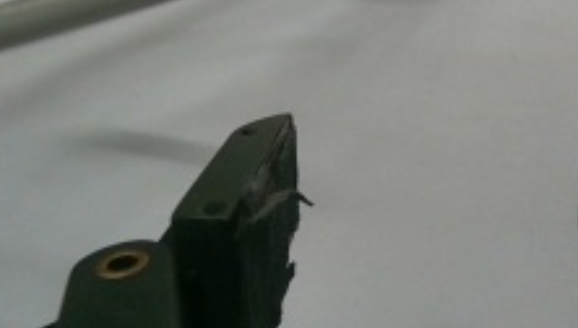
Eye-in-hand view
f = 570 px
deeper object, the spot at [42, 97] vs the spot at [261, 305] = spot at [42, 97]
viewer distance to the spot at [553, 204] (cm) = 17.0
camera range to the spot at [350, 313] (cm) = 18.0
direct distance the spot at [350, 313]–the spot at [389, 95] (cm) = 8.4
